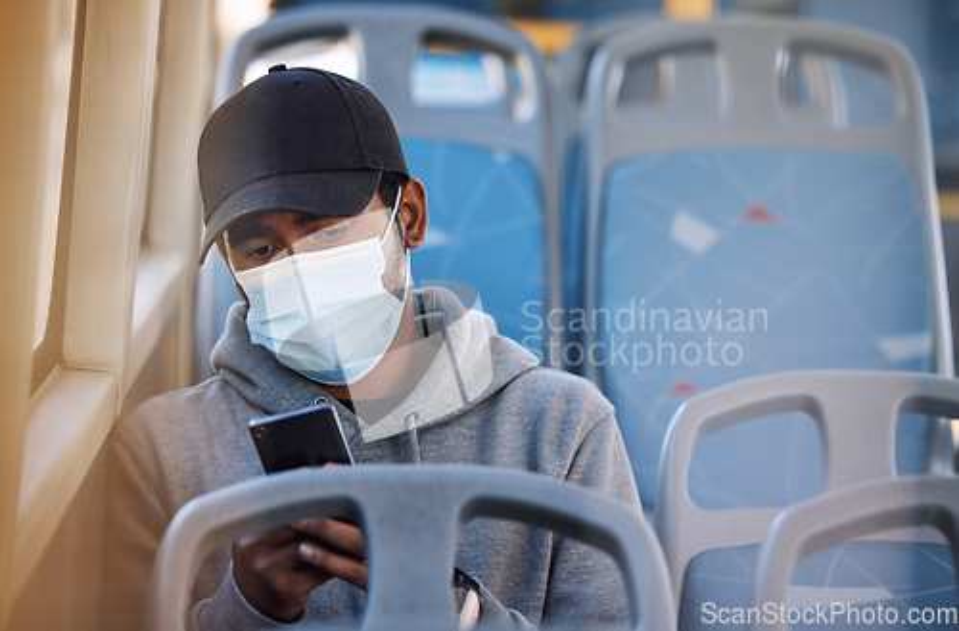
How much is the distance from the man near column 363, row 359 to point column 117, row 455?
(a) 0.4 feet
(b) 0.9 feet
(c) 3.5 feet
(d) 1.7 feet
Answer: (b) 0.9 feet
If I'm looking through this camera, how far away is the smartphone near column 300, row 438?
(a) 3.3 feet
(b) 5.3 feet
(c) 2.1 feet
Answer: (b) 5.3 feet
Can you tell me whether the bus seat near column 754, row 219 or the man near column 363, row 359 is closer to the camera?
(a) the man
(b) the bus seat
Answer: (a) the man
The hoodie hood near column 422, row 405 from the white face mask near column 327, row 309, distance?
(a) 1.0 feet
(b) 0.6 feet
Answer: (b) 0.6 feet
What's the range from the camera to the white face mask near column 327, row 309?
(a) 5.5 feet
(b) 3.0 feet
Answer: (a) 5.5 feet
Is point column 785, row 162 farther from the camera than the black baseball cap near column 294, row 148?
(a) No
(b) Yes
Answer: (b) Yes
Answer this for the image: point column 766, row 37 closer to the camera than point column 75, row 210?
(a) No
(b) Yes
Answer: (a) No
From this vantage point, how far off is point column 117, row 455?
(a) 1.3 feet
(b) 12.3 feet
(c) 2.8 feet
(d) 5.8 feet
Answer: (d) 5.8 feet
